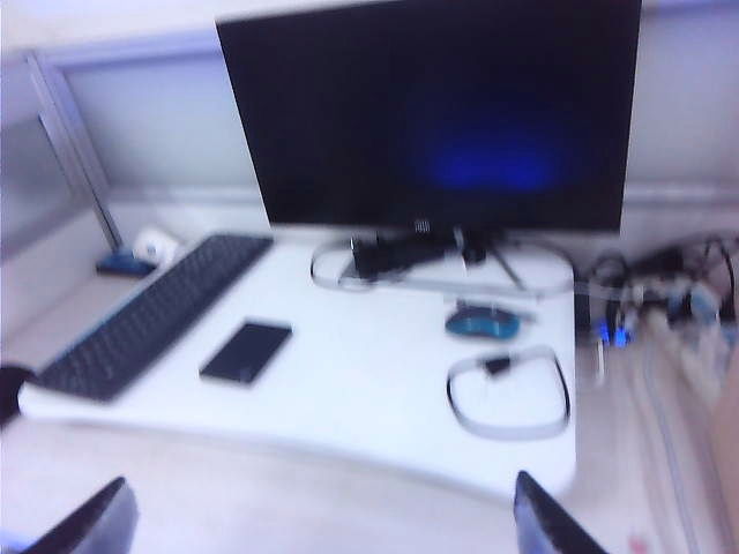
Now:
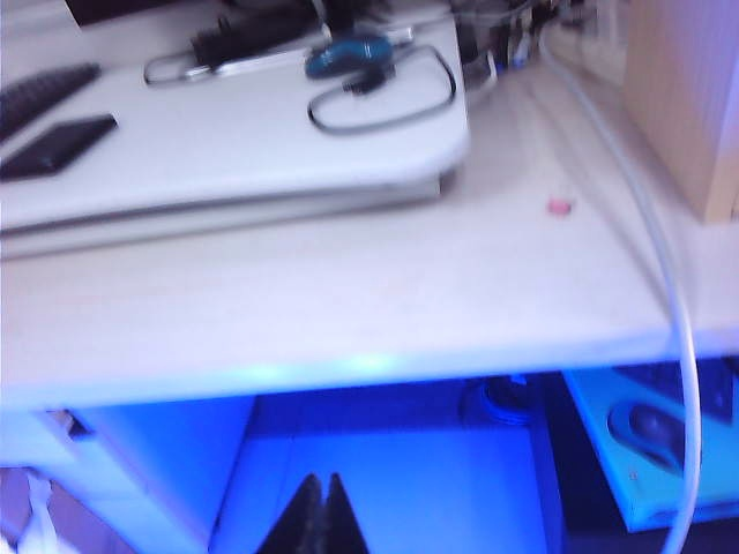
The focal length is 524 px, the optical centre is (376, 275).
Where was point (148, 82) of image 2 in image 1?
[313, 276]
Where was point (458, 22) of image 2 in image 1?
[577, 292]
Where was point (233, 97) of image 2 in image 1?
[385, 330]
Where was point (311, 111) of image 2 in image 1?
[449, 385]
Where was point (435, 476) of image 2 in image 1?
out of view
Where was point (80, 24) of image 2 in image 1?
[271, 222]
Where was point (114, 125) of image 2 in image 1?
[291, 333]
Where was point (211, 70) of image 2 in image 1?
[367, 284]
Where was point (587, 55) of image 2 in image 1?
[685, 364]
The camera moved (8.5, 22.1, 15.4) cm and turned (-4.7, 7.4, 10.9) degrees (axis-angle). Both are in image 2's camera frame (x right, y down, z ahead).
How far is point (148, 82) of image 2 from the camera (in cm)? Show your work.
Match in image 1: (313, 276)
Lens distortion: small
With the camera's turn undone = (313, 276) rotated by (4.7, -7.4, -10.9) degrees = (240, 251)
Parallax in y = 251 - 82 = 169 px
Pixels from centre = 251 - 275 = -24 px
Depth = (focal length * move down - pixels from centre * move ahead) / parallax = (524 * 22.1 - (-24) * 15.4) / 169 = (11580.4 - (-369.6)) / 169 = 11950 / 169 = 70.7 cm
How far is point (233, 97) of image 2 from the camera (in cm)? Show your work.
Match in image 1: (385, 330)
Lens distortion: small
With the camera's turn undone = (385, 330) rotated by (4.7, -7.4, -10.9) degrees = (324, 291)
Parallax in y = 291 - 97 = 194 px
Pixels from centre = 291 - 275 = 16 px
Depth = (focal length * move down - pixels from centre * move ahead) / parallax = (524 * 22.1 - 16 * 15.4) / 194 = (11580.4 - 246.4) / 194 = 11334 / 194 = 58.4 cm
